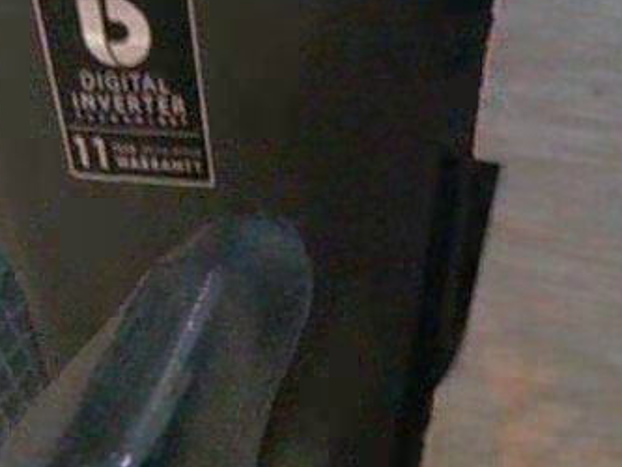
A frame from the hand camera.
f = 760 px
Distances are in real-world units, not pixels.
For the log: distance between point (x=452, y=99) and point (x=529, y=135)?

0.9 inches

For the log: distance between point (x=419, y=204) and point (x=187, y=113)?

2.9 inches

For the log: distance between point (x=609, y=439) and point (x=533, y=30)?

5.8 inches

